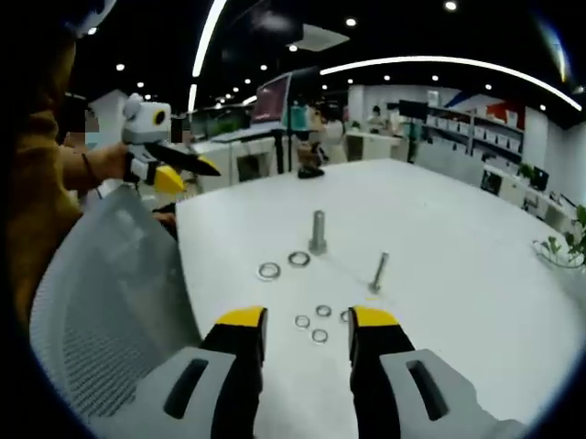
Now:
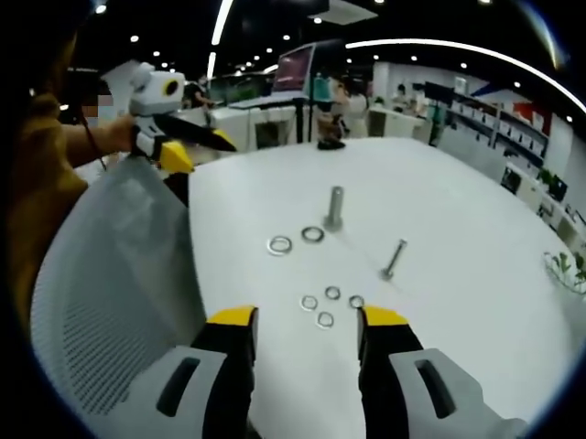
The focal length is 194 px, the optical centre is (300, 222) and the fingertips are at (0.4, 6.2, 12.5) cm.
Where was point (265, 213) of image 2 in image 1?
[251, 243]
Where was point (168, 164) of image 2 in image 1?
[162, 186]
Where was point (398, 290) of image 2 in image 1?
[387, 301]
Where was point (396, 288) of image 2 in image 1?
[384, 299]
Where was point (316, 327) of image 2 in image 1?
[310, 343]
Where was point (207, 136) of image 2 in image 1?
[194, 163]
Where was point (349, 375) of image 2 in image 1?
[341, 385]
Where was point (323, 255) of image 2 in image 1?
[310, 277]
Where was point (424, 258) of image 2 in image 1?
[408, 268]
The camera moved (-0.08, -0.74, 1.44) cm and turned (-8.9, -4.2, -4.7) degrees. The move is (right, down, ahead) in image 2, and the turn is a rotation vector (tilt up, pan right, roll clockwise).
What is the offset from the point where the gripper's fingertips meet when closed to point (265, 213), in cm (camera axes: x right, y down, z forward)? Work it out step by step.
Match in image 1: (251, 243)
Lens distortion: small
Corrected for the turn = (251, 243) rotated by (8.9, 4.2, 4.7) degrees = (266, 209)
Disparity in y = 209 - 213 = -4 px, too small to triangulate
Estimated depth ≈ 32.6 cm
Right of the camera = (x - centre x) · depth / focal length = (265 - 300) · 32.6 / 194 = -5.9 cm
Down from the camera = (y - centre y) · depth / focal length = (213 - 222) · 32.6 / 194 = -1.5 cm
Offset = (right, down, depth) - fingertips = (-5.9, -1.5, 32.6) - (0.4, 6.2, 12.5) = (-6.3, -7.7, 20.1) cm
Is that point where the fingertips would close? no
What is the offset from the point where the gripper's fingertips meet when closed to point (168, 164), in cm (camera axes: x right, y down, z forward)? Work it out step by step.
Match in image 1: (162, 186)
Lens distortion: too large to triangulate
Estimated depth ≈ 18.4 cm
Right of the camera ≈ -15.8 cm
Down from the camera ≈ -7.0 cm
Offset = (right, down, depth) - fingertips = (-15.8, -7.0, 18.4) - (0.4, 6.2, 12.5) = (-16.2, -13.2, 5.9) cm
Is that point where the fingertips would close? no
